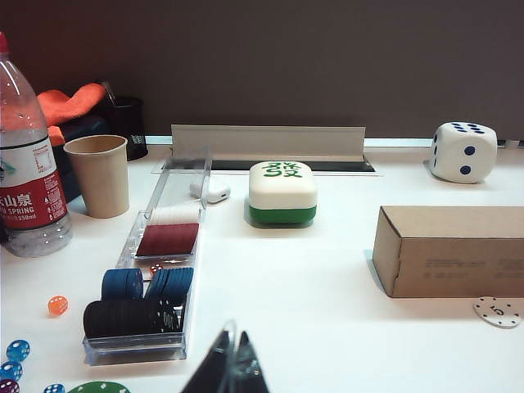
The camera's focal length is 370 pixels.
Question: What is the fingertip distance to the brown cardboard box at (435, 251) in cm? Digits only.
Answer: 29.0

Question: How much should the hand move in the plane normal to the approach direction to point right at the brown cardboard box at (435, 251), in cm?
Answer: right by 15.8 / down by 12.7

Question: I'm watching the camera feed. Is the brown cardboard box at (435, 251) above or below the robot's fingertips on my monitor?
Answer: above

